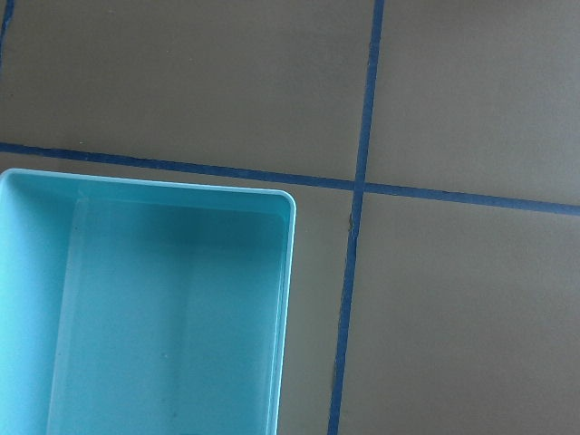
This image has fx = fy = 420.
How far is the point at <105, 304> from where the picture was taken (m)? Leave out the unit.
0.431
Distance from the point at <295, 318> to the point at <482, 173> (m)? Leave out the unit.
0.248
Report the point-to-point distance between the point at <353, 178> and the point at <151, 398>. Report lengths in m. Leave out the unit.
0.306
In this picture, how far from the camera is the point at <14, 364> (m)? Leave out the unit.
0.367
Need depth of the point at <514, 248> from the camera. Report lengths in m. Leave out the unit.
0.434
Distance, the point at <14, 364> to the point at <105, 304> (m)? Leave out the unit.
0.091
